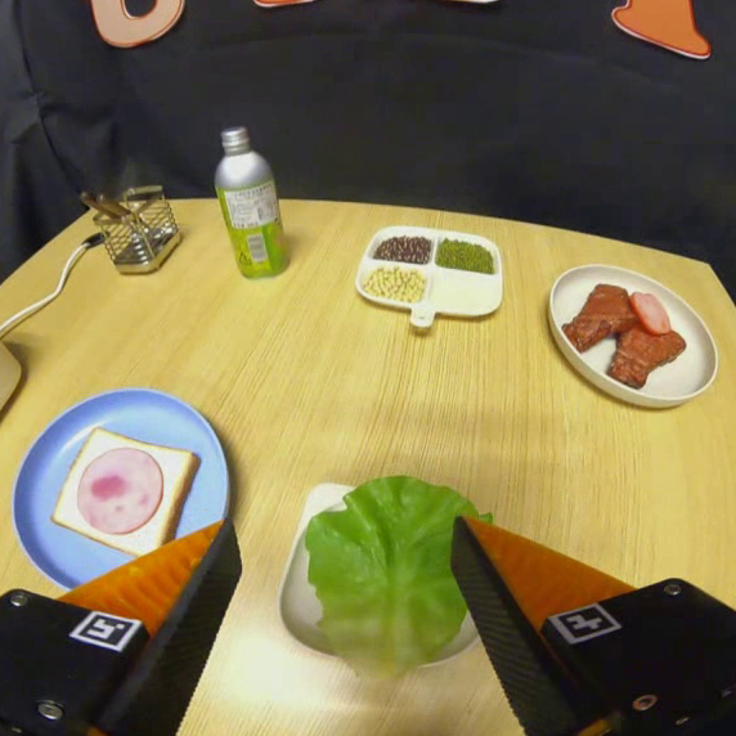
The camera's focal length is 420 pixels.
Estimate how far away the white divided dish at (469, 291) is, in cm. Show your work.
Physical size: about 16.2 cm
Edges: (355, 277), (502, 277)
Size in pixels = 502 - 355 = 147 px
Distance from the camera = focal length * physical size / size in pixels = 420 * 16.2 / 147 = 46.3 cm
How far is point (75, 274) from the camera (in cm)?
55.1
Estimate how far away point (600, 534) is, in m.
0.246
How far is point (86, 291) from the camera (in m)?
0.515
